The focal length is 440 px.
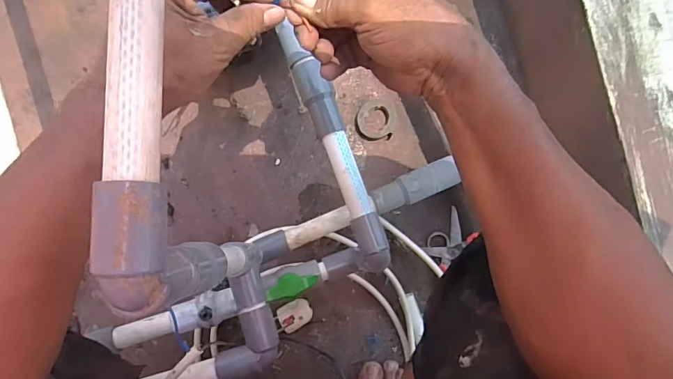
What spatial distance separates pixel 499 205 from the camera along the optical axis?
0.297 m

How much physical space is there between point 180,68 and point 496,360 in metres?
0.310

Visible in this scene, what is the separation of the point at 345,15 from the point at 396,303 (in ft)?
1.462

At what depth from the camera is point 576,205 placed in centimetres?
26.8

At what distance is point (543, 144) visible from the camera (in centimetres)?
28.0

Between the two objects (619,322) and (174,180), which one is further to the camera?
(174,180)

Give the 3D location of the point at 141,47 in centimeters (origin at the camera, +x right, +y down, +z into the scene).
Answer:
(-8.1, -5.9, 18.2)

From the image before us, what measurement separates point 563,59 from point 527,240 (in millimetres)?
373

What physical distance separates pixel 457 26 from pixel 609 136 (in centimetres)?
32.1

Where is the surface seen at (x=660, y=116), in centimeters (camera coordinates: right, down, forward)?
(36.0, -8.1, 48.6)

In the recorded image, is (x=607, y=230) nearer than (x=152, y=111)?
No

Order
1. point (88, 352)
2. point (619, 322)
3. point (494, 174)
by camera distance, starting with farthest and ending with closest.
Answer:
point (88, 352) → point (494, 174) → point (619, 322)

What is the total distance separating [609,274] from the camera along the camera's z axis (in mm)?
250

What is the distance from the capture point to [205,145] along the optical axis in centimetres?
65.7

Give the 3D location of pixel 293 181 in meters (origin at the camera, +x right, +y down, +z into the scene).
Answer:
(-0.064, -0.012, 0.651)

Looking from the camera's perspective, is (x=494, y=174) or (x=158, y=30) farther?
(x=494, y=174)

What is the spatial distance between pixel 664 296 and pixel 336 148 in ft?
1.049

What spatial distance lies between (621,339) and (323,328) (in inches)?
17.57

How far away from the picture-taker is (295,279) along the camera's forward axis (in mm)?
530

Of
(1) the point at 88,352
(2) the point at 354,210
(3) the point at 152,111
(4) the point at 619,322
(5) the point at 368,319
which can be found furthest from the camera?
(5) the point at 368,319

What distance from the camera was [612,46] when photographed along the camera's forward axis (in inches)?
19.34

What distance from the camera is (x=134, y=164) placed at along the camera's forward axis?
178mm

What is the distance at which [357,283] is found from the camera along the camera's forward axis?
63.6cm
